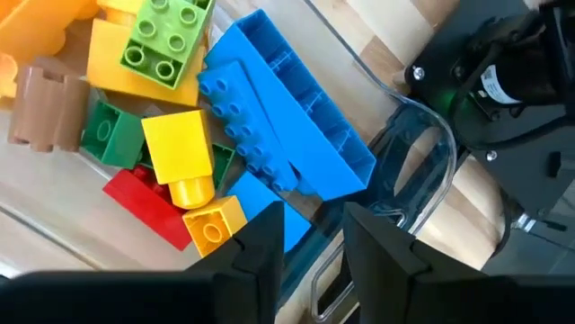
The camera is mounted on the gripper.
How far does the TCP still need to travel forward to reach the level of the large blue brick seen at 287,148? Roughly 8.6 cm.
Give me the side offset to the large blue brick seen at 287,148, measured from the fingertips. 1.0 cm to the left, approximately.
